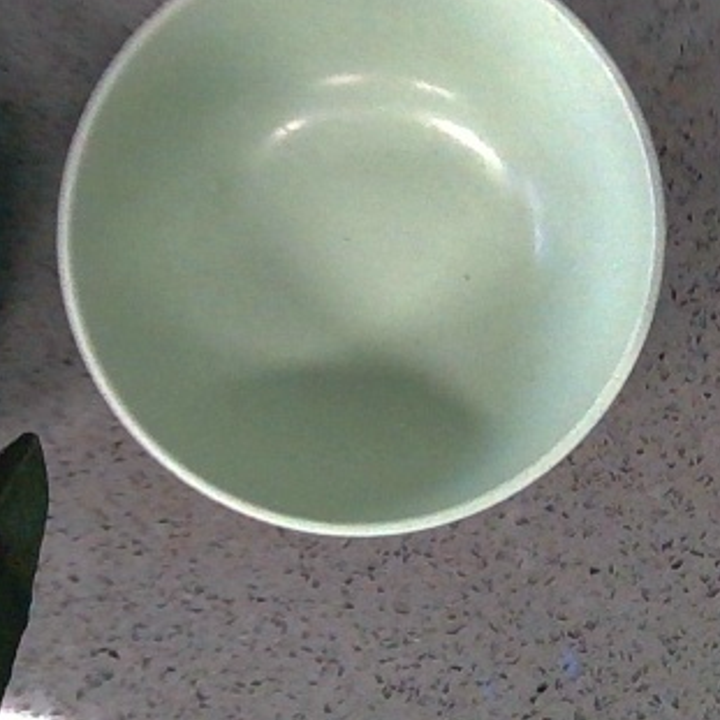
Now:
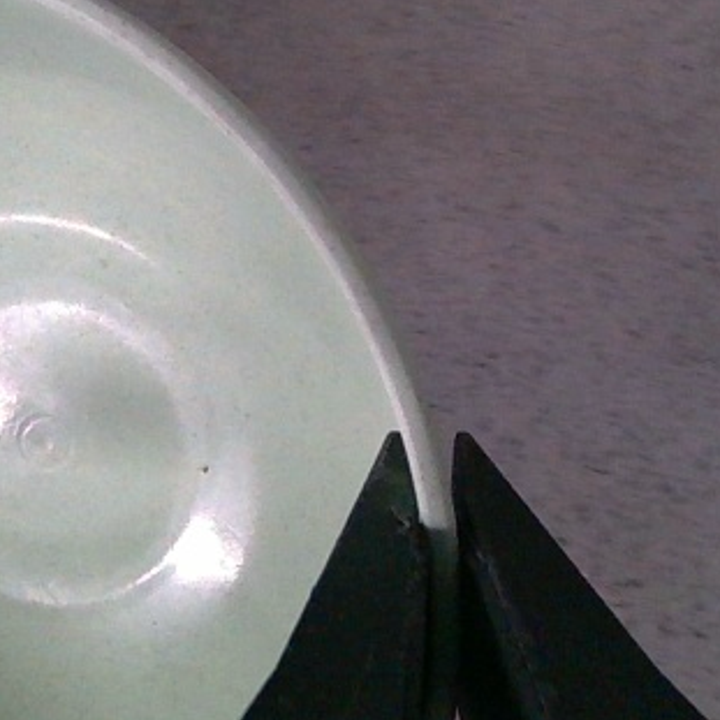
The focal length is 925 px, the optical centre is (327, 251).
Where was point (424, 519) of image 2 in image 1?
on the gripper
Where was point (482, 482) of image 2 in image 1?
on the gripper
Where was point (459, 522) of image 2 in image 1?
on the gripper
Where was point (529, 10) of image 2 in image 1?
out of view
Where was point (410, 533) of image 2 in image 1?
on the gripper
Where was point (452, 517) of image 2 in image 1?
on the gripper
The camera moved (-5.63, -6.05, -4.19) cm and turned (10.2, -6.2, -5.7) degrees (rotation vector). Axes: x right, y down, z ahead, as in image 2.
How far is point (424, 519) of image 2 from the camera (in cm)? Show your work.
Match in image 1: it moves with the camera, so can't triangulate
Estimated depth: about 8.5 cm
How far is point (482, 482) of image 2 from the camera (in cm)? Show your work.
Match in image 1: it moves with the camera, so can't triangulate
Estimated depth: about 9.0 cm
